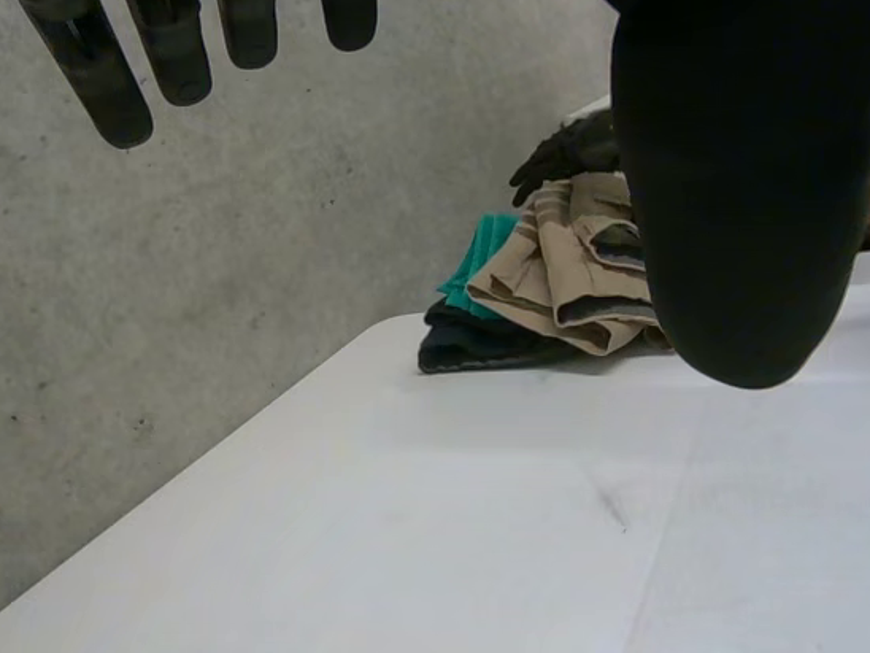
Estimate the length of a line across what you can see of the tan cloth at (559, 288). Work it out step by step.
Physical span ≈ 15.3 cm
Opposite edges: (536, 194), (573, 343)
Apparent span = sqrt((573 - 536)^2 + (343 - 194)^2) = 154 px
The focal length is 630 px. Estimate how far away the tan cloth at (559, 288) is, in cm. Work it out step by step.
Distance from the camera = focal length * physical span / apparent span = 630 * 15.3 / 154 = 62.6 cm
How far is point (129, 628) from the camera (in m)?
0.47
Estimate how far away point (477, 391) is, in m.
0.64
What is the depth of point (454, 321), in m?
0.71
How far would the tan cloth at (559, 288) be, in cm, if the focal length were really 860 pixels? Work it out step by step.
Distance from the camera = focal length * physical span / apparent span = 860 * 15.3 / 154 = 85.4 cm
